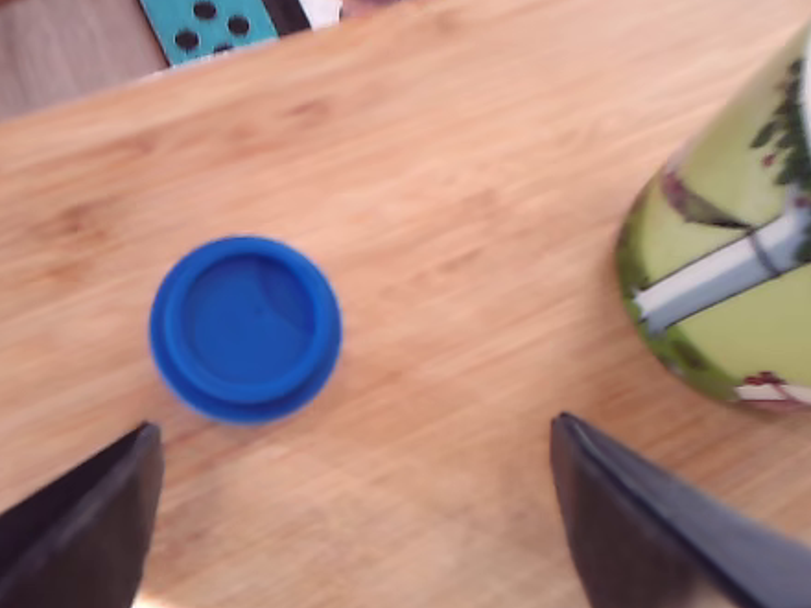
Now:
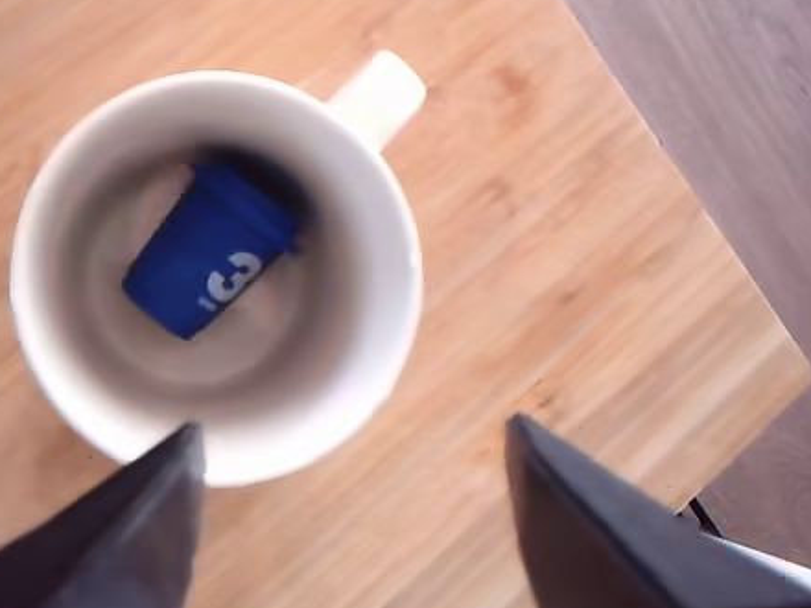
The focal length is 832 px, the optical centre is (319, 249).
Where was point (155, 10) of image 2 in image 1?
[711, 34]
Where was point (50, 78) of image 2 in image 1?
[614, 67]
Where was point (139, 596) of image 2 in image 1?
on the gripper
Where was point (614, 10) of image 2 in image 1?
out of view
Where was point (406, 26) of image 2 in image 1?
out of view
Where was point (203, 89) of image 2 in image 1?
out of view
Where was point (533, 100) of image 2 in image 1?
out of view
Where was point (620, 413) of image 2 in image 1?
out of view
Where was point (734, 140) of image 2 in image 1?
out of view
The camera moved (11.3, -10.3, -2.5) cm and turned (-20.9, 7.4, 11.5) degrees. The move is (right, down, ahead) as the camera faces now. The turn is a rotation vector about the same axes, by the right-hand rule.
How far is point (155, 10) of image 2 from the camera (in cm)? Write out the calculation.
Match in image 1: (711, 34)
Lens distortion: small
Corrected for the turn = (711, 34) rotated by (20.9, -7.4, -11.5) degrees = (560, -398)
Parallax in y = -398 - 10 = -408 px
Pixels from centre = -398 - 249 = -647 px
Depth = (focal length * move down - pixels from centre * move ahead) / parallax = (832 * (-10.3) - (-647) * (-2.5)) / (-408) = (-8569.6 - 1617.5) / (-408) = -10187.1 / (-408) = 25.0 cm
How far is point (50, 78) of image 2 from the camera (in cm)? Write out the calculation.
Match in image 1: (614, 67)
Lens distortion: small
Corrected for the turn = (614, 67) rotated by (20.9, -7.4, -11.5) degrees = (457, -337)
Parallax in y = -337 - 78 = -415 px
Pixels from centre = -337 - 249 = -586 px
Depth = (focal length * move down - pixels from centre * move ahead) / parallax = (832 * (-10.3) - (-586) * (-2.5)) / (-415) = (-8569.6 - 1465) / (-415) = -10034.6 / (-415) = 24.2 cm
